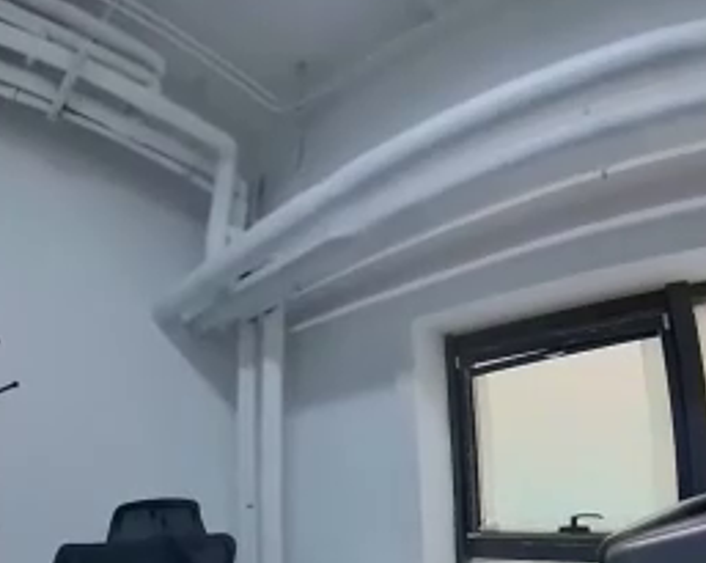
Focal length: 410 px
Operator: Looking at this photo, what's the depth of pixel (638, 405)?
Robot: 1.253 m
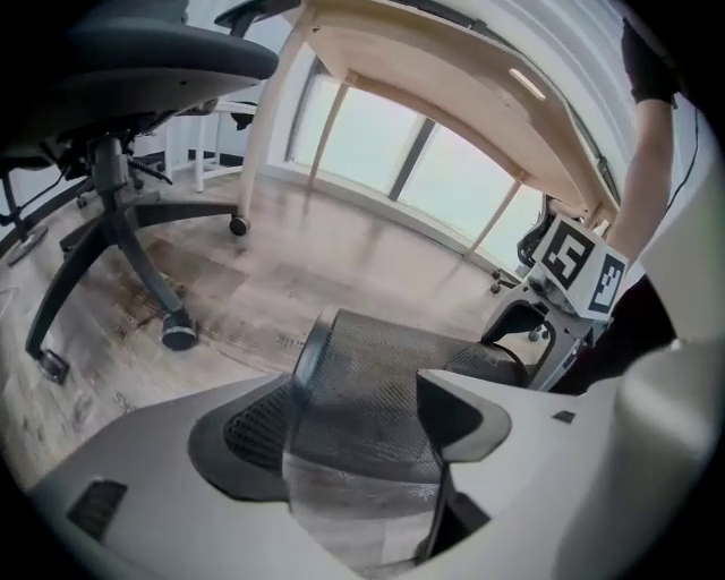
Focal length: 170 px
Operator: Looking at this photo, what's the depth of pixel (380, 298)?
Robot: 0.512 m
